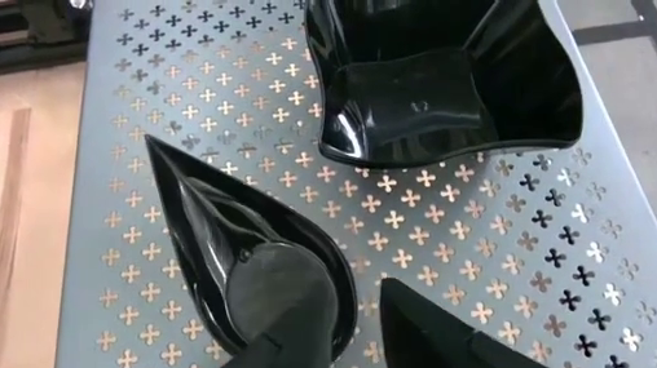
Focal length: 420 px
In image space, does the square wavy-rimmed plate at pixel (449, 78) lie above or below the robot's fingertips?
above
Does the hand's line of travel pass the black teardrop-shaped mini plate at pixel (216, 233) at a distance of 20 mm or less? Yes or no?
no
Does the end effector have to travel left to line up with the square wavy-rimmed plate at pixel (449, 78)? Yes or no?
no
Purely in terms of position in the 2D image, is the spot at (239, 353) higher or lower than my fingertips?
lower
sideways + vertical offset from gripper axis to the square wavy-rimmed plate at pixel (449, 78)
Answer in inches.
right 1.7 in, then up 2.2 in
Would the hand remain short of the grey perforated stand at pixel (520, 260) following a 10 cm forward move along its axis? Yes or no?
no
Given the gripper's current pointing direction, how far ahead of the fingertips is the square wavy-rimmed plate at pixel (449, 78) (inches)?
3.6 in
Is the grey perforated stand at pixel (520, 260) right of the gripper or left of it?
right
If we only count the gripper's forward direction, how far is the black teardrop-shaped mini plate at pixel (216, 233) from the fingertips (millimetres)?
33 mm
